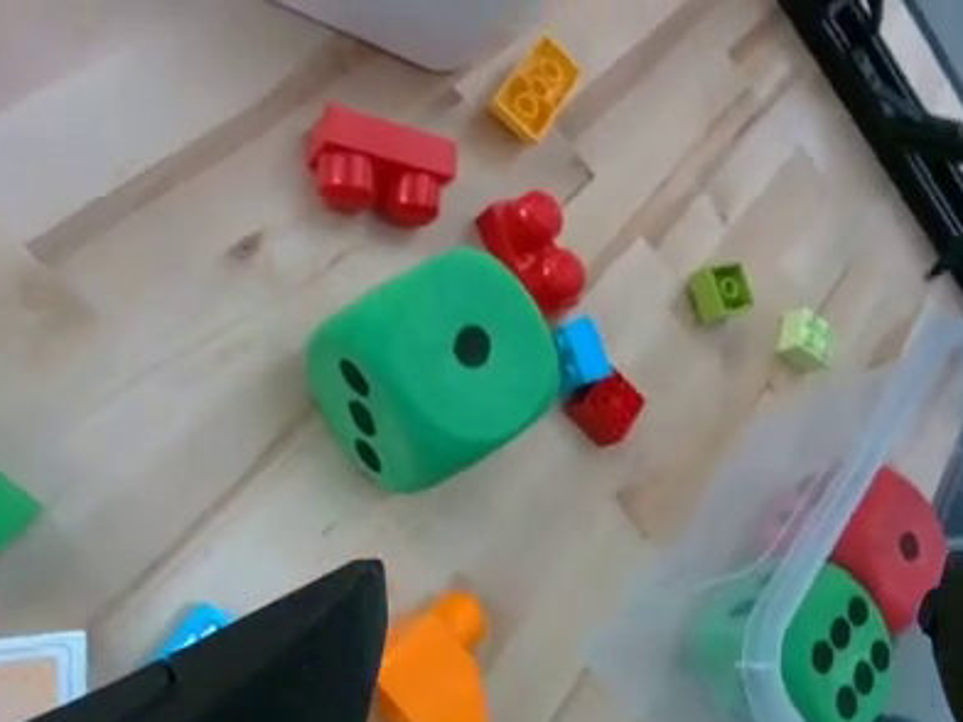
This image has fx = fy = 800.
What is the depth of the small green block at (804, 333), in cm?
55.1
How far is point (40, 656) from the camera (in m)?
0.27
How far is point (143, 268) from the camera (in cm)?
32.4
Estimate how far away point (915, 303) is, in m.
0.66
